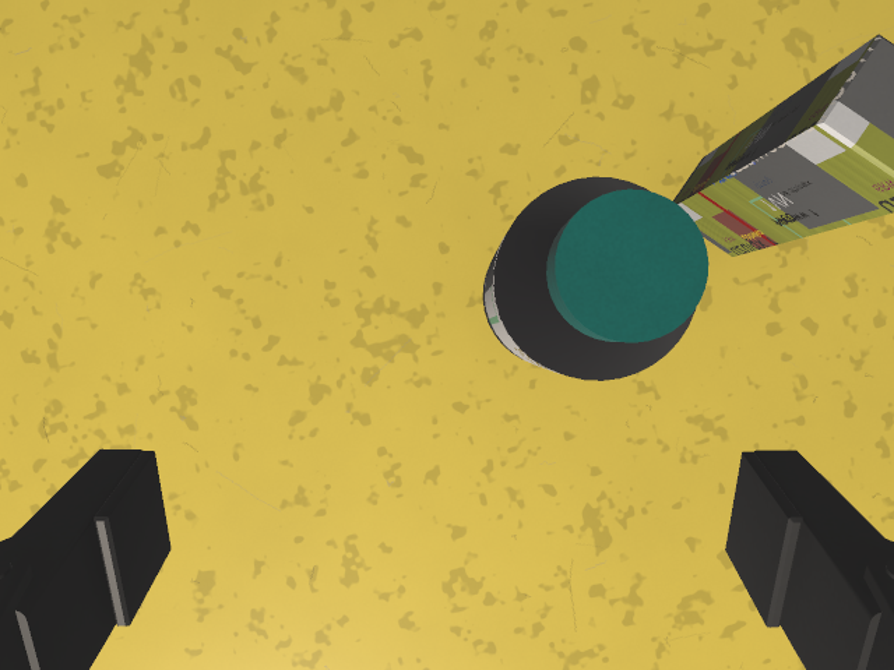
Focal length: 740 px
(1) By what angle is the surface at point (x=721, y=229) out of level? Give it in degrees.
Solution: 90
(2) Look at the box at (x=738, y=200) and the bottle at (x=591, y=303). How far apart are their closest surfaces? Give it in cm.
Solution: 2.3
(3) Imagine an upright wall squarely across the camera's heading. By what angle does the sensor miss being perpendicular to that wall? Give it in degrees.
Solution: 0
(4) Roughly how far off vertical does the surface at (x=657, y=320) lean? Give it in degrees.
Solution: 90
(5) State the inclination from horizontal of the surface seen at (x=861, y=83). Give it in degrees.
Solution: 1
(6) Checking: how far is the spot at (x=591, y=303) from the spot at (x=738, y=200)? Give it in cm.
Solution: 8.6
